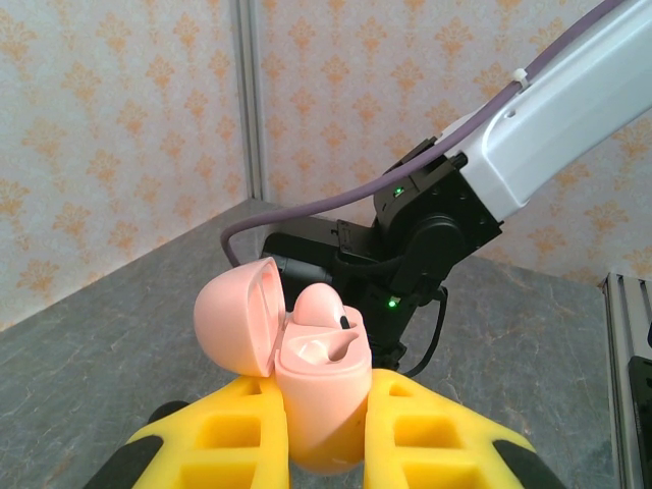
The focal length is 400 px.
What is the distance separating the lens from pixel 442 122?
0.70 metres

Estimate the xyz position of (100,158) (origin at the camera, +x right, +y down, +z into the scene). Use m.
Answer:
(-0.346, -0.136, 0.624)

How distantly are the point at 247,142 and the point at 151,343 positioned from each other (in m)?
0.53

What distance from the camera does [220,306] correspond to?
3.11 inches

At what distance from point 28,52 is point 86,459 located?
0.49 m

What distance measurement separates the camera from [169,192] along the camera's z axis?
75.8 cm

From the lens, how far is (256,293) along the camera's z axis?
0.09 meters

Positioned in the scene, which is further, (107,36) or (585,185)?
(585,185)

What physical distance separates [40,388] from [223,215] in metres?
0.47

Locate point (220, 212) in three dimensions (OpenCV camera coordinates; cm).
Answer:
(-22.1, -7.3, 88.3)

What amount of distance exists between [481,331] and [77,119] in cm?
64.7

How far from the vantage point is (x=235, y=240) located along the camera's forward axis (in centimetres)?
74.9

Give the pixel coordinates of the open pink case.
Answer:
(321, 392)

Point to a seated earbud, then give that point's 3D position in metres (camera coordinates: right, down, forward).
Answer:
(318, 304), at (-0.001, 0.015, 0.099)

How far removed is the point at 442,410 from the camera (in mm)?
70

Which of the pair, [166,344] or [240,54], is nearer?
[166,344]

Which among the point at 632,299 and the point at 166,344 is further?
the point at 632,299

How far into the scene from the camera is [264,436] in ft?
0.21

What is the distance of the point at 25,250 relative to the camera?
0.56m
